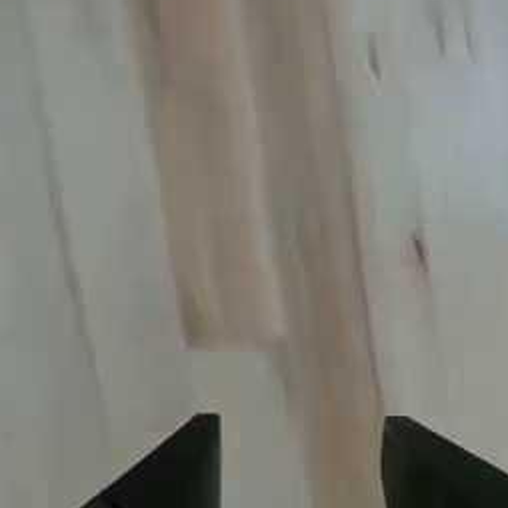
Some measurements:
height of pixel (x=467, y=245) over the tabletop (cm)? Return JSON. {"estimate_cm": 0.0}
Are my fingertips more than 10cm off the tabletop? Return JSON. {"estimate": true}
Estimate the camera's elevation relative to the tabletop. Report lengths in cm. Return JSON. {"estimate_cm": 27.3}
